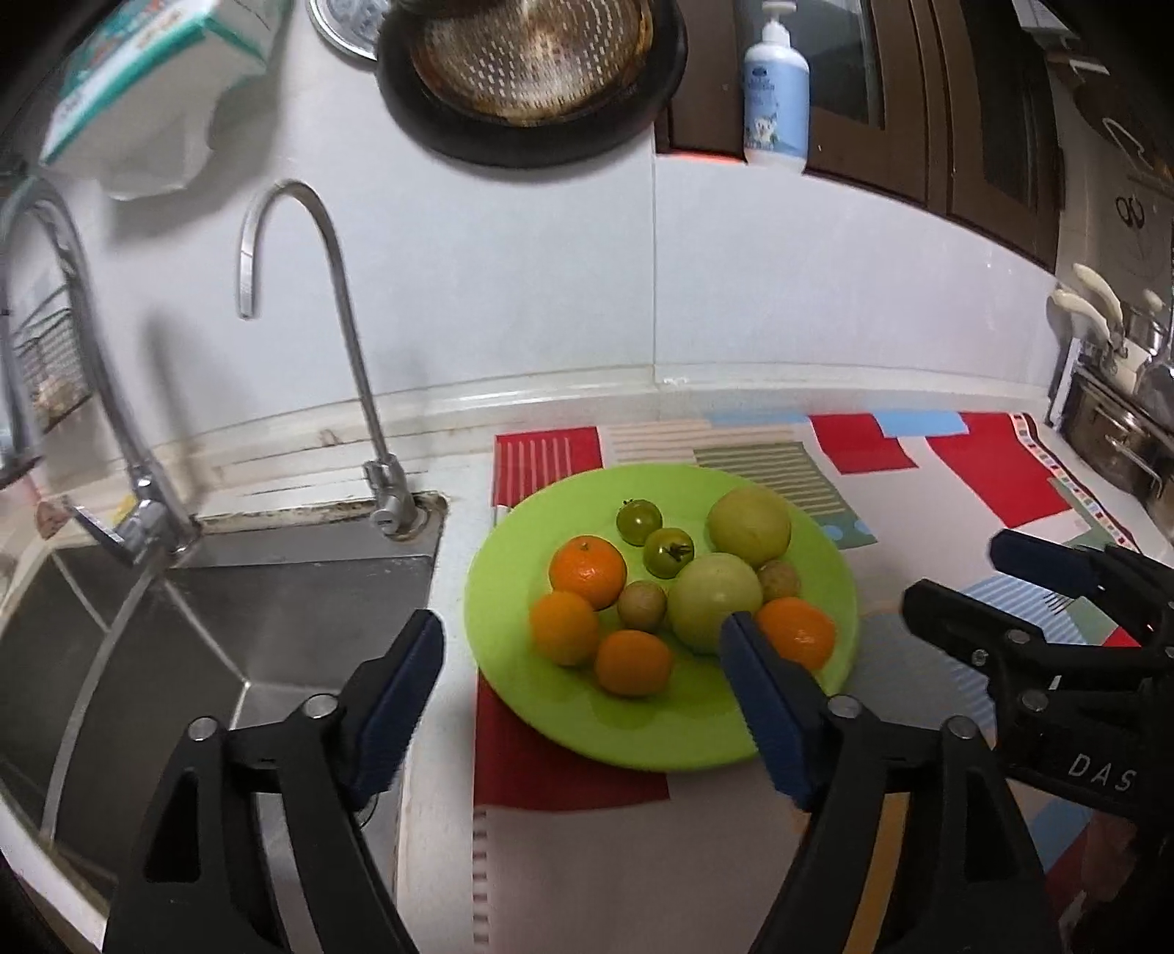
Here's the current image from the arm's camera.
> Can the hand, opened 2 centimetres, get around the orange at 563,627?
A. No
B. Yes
A
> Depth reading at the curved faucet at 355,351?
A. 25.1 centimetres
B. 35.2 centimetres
A
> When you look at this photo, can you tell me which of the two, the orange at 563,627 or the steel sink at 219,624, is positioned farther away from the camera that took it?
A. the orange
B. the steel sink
B
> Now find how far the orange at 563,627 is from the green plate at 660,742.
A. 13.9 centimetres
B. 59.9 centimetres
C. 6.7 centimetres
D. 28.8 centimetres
C
